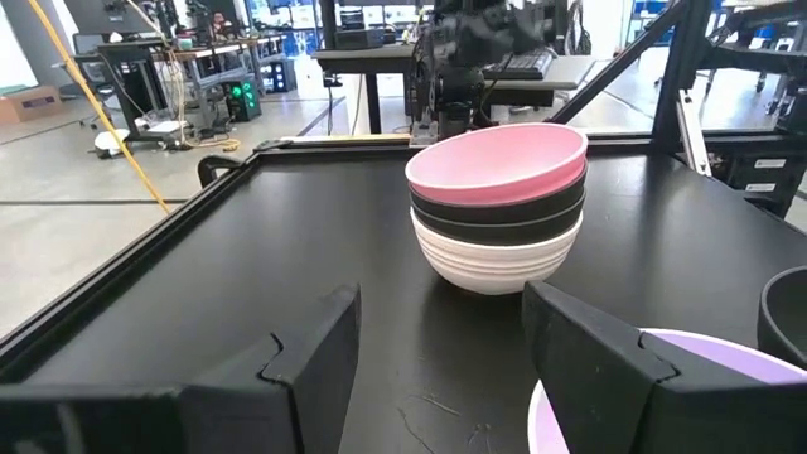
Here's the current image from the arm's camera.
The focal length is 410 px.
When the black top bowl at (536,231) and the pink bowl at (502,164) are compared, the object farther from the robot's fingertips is the pink bowl.
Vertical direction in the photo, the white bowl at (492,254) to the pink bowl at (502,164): up.
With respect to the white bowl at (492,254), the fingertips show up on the left side of the frame.
